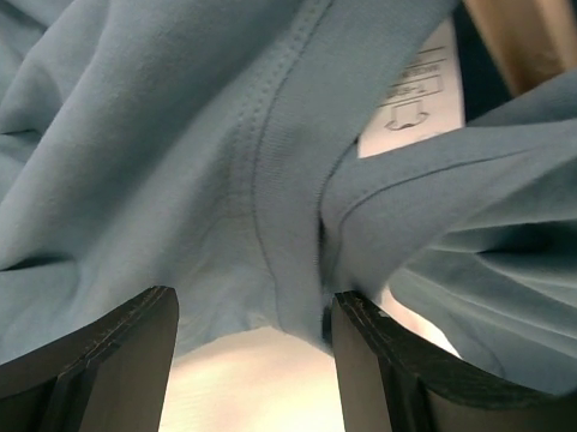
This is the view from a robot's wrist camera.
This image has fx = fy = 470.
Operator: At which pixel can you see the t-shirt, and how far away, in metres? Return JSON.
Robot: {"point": [191, 130], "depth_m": 0.141}
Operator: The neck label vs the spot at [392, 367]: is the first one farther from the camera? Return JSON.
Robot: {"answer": true}
